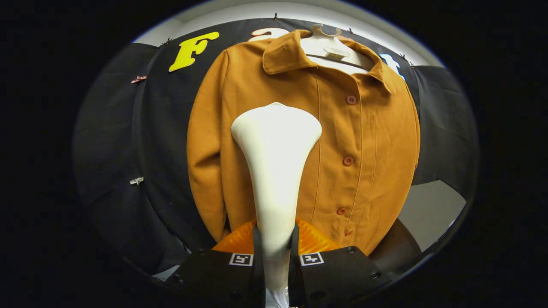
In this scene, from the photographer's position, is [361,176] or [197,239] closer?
[361,176]

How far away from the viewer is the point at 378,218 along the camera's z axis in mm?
202

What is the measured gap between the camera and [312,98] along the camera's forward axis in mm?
156

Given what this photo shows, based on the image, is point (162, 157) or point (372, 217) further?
point (162, 157)

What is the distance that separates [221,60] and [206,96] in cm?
8.1

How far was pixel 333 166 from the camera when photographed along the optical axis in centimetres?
18.0

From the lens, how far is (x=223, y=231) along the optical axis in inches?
8.67

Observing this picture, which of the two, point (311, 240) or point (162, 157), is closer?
point (311, 240)

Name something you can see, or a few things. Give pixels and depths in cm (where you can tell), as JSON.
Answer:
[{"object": "mustard-brown button-up jacket", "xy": [364, 141], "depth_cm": 17.1}, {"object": "white garment steamer", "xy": [276, 149], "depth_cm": 12.1}, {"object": "black cloth wall", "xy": [124, 141]}, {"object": "white hanger", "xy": [330, 46]}]

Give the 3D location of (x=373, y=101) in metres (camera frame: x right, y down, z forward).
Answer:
(0.143, -0.099, 0.155)

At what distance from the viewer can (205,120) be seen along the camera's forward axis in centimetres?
16.4

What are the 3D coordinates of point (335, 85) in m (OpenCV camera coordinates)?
(0.075, -0.111, 0.147)

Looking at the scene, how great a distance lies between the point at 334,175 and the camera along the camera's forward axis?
183 millimetres

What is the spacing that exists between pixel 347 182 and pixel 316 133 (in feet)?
0.320

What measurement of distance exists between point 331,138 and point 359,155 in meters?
0.053

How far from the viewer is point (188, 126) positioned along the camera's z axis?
0.167 metres

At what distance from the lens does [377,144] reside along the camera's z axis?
0.565ft

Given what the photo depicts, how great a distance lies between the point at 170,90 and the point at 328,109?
749mm
